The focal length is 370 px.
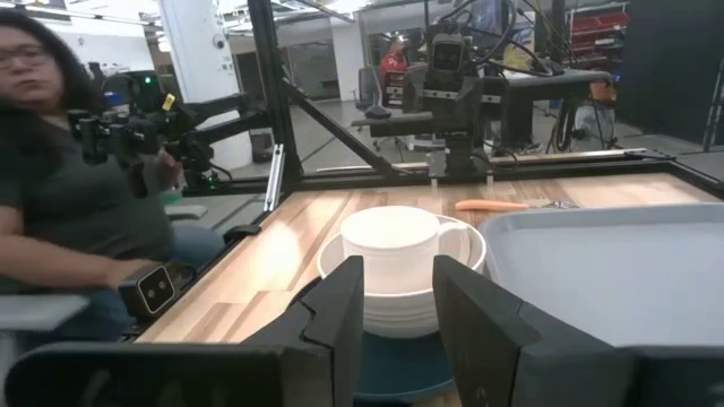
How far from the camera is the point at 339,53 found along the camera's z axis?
3.870 meters

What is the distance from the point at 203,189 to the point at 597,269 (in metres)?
0.795

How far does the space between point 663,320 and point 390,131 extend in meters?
0.942

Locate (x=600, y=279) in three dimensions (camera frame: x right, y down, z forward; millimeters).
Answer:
(252, 78, 388)

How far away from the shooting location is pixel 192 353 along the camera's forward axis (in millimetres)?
36

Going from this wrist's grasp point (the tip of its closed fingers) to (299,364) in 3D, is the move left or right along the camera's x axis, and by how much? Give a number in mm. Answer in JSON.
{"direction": "left", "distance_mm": 18}

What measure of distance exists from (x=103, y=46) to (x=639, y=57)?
5586mm

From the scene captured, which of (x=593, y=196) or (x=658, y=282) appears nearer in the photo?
(x=658, y=282)

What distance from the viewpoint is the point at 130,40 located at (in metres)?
4.129

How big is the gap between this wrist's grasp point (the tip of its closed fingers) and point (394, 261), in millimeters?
180

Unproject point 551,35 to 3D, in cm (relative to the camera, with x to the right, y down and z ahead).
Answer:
(71.8, -65.1, 139.3)

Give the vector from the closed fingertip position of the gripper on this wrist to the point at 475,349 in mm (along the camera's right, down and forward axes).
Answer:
(13, 11, -34)

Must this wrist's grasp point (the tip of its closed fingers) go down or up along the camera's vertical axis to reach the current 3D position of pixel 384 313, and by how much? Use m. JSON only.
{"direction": "down", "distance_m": 0.065}

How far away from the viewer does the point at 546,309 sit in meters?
0.357

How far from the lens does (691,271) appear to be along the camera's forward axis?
1.253ft

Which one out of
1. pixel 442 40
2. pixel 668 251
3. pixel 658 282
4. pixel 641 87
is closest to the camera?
pixel 658 282

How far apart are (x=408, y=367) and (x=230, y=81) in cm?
353.1

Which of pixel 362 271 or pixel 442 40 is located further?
pixel 442 40

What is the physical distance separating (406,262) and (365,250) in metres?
0.033

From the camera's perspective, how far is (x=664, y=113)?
11.318 feet

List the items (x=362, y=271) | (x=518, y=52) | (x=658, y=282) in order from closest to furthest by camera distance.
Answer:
(x=362, y=271)
(x=658, y=282)
(x=518, y=52)

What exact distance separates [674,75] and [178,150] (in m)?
4.215

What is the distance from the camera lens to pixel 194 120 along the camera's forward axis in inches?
31.97

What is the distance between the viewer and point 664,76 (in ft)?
11.153

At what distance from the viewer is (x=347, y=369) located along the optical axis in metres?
0.075

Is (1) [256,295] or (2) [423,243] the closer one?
(2) [423,243]

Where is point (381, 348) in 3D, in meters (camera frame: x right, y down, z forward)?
(0.017, 0.124, 0.322)
